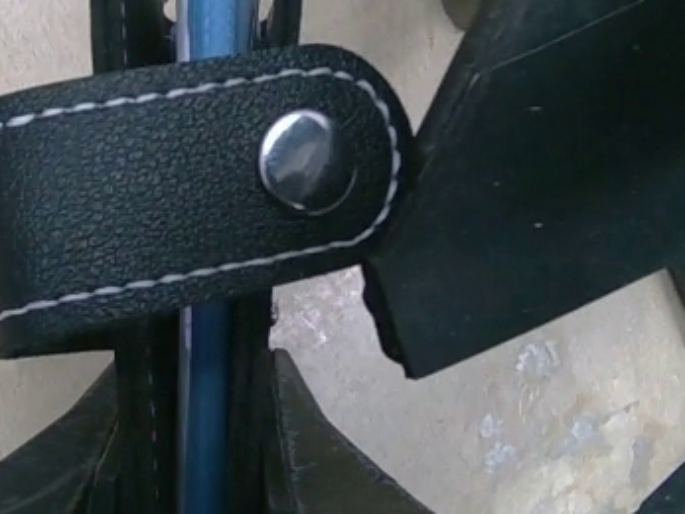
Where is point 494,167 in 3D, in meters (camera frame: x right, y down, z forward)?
(0.015, -0.009, 0.090)

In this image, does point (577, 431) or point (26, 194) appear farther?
point (577, 431)

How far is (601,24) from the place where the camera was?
0.094 metres

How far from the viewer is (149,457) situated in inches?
3.68

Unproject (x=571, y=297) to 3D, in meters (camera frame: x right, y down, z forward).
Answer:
(0.025, 0.004, 0.096)

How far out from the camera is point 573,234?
0.095m

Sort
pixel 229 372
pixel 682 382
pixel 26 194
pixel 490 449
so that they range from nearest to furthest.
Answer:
pixel 26 194 → pixel 229 372 → pixel 490 449 → pixel 682 382

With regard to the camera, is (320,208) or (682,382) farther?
(682,382)

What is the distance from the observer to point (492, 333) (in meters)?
0.092

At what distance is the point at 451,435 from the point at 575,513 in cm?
4.4

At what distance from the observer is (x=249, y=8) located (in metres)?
0.097

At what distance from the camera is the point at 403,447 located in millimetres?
200

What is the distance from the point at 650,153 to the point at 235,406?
0.055m

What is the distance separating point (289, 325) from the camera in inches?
7.30

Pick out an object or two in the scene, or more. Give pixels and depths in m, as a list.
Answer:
- black card holder [178, 171]: 0.076 m

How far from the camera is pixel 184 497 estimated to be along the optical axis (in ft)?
0.317

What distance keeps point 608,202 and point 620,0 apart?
22 millimetres
